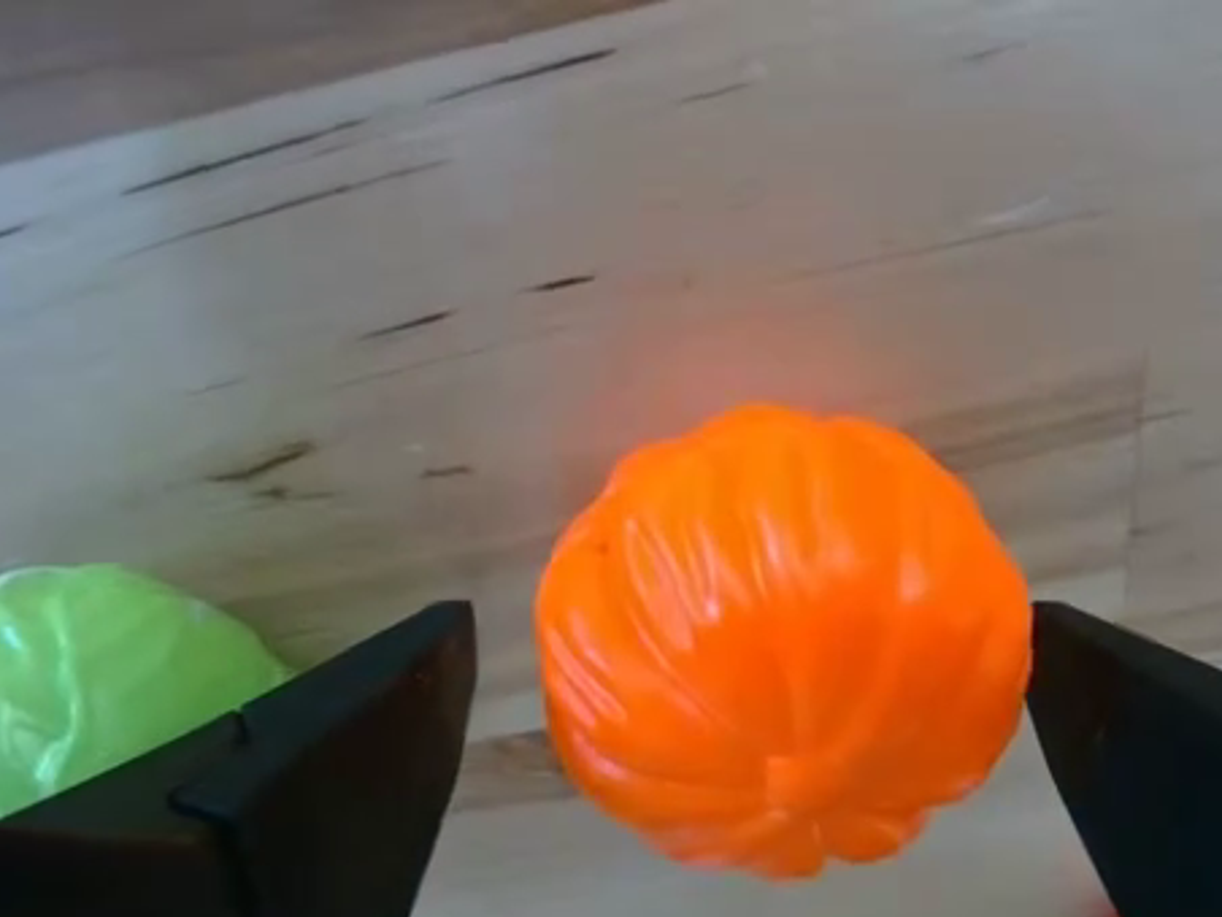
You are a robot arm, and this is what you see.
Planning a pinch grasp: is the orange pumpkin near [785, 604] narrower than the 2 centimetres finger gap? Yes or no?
No
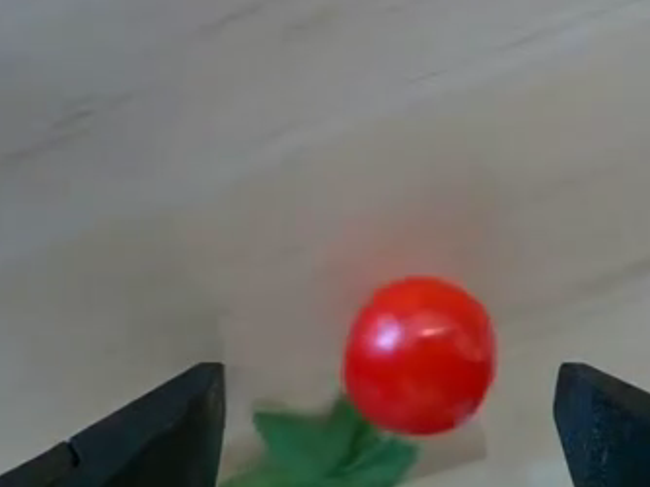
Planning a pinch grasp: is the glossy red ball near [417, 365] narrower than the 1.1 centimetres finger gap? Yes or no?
No
